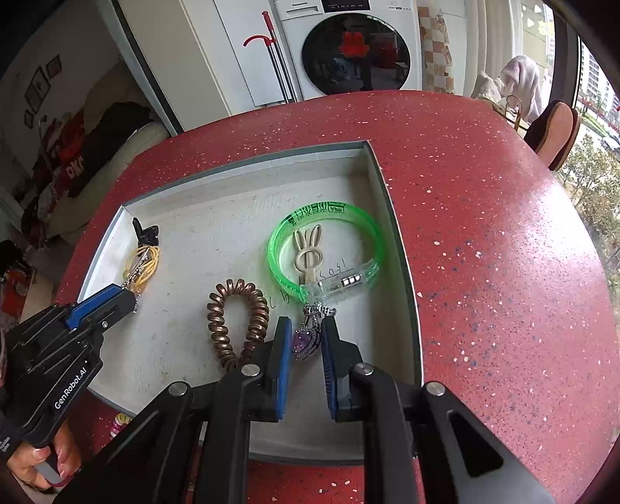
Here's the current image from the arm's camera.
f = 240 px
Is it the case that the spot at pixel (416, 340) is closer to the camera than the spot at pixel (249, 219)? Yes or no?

Yes

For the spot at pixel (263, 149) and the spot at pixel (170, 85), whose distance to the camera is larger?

The spot at pixel (170, 85)

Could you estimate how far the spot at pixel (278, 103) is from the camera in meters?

1.044 meters

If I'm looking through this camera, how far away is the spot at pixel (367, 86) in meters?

0.859 meters

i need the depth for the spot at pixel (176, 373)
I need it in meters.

0.139 meters

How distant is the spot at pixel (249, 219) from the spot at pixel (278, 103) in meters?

1.176 meters

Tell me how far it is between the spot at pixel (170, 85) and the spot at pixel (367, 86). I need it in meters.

0.886 meters

